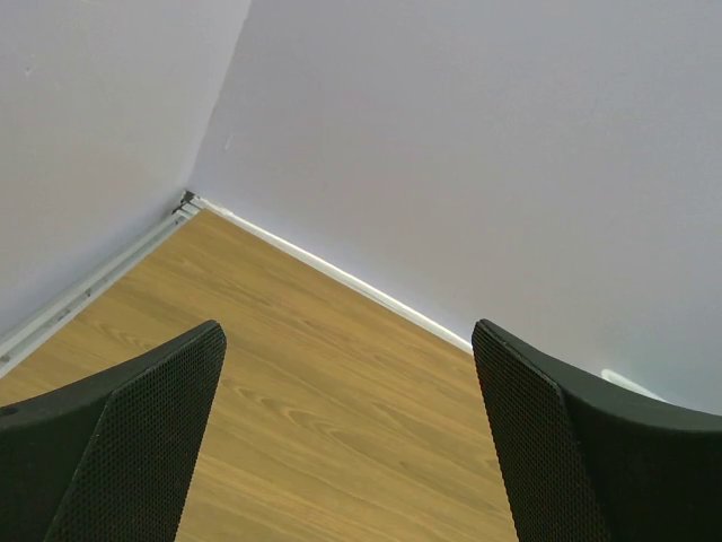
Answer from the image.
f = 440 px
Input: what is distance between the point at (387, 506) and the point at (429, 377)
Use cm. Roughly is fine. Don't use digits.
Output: twenty-five centimetres
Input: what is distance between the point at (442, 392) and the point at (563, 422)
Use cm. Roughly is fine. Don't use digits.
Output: sixty-four centimetres
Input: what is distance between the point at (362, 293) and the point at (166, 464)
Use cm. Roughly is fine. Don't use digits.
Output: sixty-nine centimetres
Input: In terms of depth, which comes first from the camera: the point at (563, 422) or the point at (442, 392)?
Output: the point at (563, 422)
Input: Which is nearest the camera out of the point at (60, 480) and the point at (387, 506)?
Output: the point at (60, 480)
